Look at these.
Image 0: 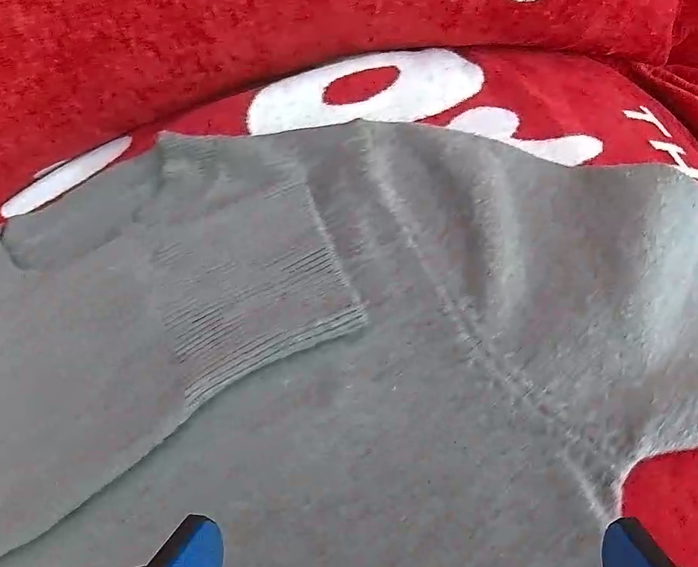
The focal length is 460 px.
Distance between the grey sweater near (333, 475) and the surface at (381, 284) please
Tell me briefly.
Somewhere around 8.3 cm.
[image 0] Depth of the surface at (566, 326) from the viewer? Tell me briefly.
Maybe 18.8 cm.
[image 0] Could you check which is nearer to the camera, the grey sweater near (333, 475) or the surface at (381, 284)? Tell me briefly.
The grey sweater near (333, 475) is nearer the lens.
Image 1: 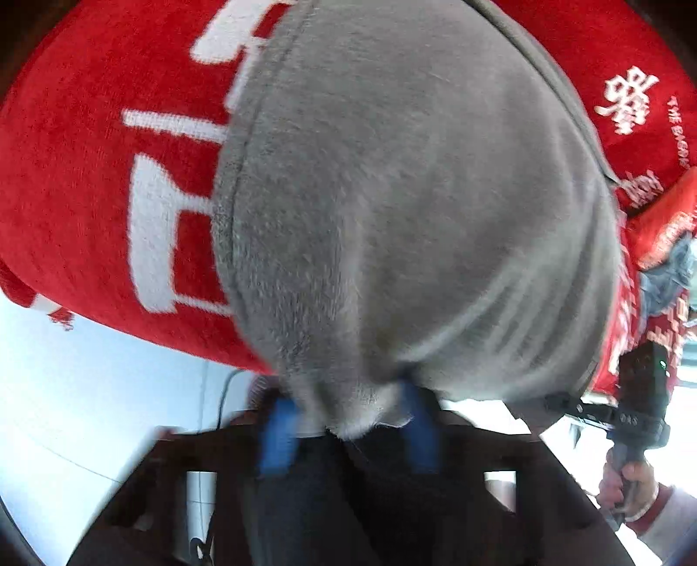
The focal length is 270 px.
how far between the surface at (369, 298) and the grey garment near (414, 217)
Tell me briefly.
Best guess: 2.7 cm.
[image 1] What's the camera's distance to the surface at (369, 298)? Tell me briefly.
7.9 cm, roughly.
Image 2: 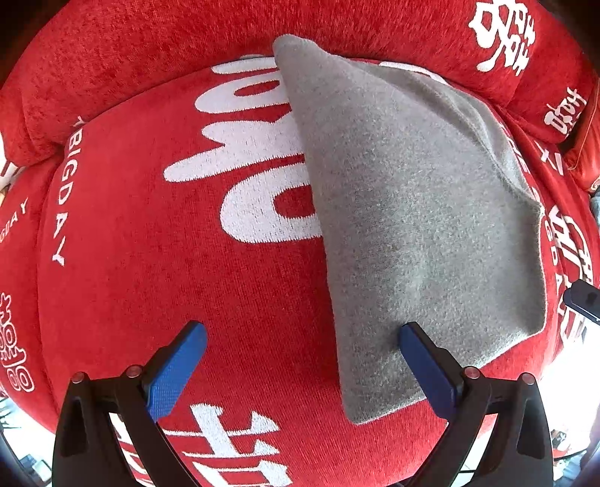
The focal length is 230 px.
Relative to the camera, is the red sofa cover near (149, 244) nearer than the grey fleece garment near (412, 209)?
No
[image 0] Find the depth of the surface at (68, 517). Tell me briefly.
The camera is 17.2 cm from the surface at (68, 517).
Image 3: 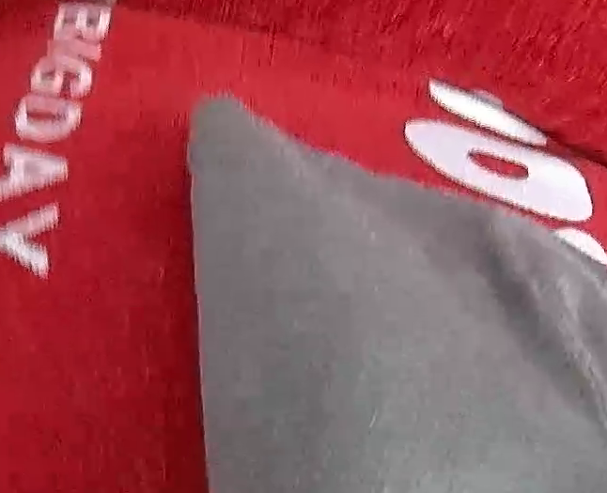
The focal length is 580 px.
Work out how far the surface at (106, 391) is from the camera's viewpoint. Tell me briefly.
Its depth is about 19.1 cm.
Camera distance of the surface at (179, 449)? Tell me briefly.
Looks like 18.5 cm.
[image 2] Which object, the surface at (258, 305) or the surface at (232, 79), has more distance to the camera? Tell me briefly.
The surface at (232, 79), I'd say.
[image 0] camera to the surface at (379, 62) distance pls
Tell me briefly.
It's roughly 26.8 cm from the lens.
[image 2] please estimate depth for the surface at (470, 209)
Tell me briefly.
I'd estimate 12.5 cm.
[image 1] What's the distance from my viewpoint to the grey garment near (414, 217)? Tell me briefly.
7.3 cm or so.
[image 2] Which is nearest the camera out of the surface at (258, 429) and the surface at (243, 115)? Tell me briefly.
The surface at (258, 429), it seems.
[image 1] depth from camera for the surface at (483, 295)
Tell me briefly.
I'd say 8.9 cm.
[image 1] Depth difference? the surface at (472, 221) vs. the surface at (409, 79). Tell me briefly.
Looks like 2.4 cm.
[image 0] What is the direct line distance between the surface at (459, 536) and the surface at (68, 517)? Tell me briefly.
I get 18.4 cm.
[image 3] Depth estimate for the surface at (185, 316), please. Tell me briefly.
21.6 cm from the camera.
